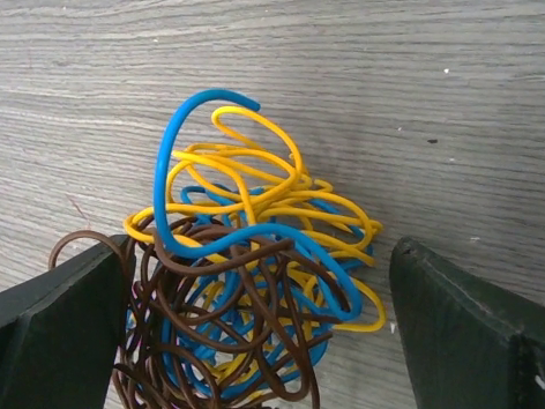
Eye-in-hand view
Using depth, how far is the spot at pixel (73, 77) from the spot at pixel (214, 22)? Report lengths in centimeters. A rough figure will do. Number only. 8
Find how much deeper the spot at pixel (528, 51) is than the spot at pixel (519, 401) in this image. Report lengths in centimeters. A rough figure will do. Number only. 6
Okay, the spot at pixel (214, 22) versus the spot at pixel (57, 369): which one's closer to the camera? spot at pixel (57, 369)
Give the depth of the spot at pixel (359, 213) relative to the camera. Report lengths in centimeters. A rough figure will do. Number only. 15
